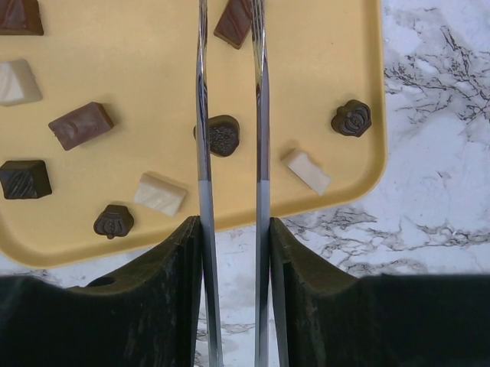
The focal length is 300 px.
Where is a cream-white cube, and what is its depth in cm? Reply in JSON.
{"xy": [19, 88], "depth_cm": 18.9}
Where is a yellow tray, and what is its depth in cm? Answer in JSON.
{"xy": [119, 53], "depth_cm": 20.0}
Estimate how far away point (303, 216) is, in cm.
25.5
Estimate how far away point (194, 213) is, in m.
0.244
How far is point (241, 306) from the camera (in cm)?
28.2
